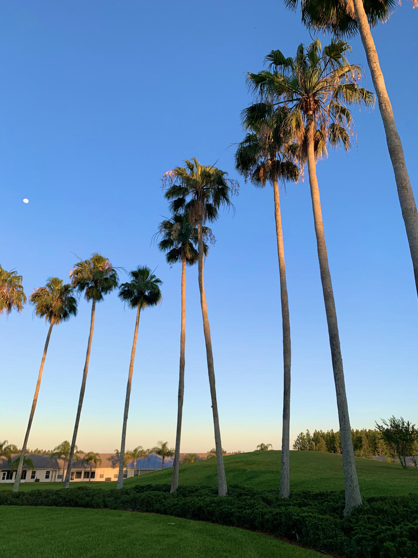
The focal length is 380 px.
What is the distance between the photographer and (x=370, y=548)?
8.26 meters

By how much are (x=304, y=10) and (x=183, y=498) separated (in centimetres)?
2107

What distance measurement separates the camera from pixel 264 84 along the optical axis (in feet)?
56.4

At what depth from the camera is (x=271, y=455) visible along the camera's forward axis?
46.7 m

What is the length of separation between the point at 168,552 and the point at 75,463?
7667 cm

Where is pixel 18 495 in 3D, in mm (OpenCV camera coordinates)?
(-13018, 14769, 25953)

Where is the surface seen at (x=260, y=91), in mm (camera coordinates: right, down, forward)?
(2293, -8383, 17062)

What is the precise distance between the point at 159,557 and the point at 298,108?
17251mm

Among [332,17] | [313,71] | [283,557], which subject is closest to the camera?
[283,557]

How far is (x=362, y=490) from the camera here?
65.8 ft

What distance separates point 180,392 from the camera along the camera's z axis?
25109mm

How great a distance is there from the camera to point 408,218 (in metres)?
9.14

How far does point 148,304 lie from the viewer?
34250 mm

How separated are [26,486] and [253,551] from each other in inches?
2118

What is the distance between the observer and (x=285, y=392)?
1764 cm

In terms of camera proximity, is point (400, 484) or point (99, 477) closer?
point (400, 484)

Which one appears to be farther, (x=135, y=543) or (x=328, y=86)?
(x=328, y=86)

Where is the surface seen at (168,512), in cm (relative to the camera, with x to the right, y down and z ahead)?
(-176, 1020, 1666)

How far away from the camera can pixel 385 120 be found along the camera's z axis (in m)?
10.4

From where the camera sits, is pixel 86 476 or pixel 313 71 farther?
pixel 86 476

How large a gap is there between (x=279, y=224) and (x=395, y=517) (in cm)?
1421

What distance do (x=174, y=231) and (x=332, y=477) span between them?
2113cm

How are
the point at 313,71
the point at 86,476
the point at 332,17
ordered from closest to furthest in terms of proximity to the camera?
the point at 332,17 < the point at 313,71 < the point at 86,476
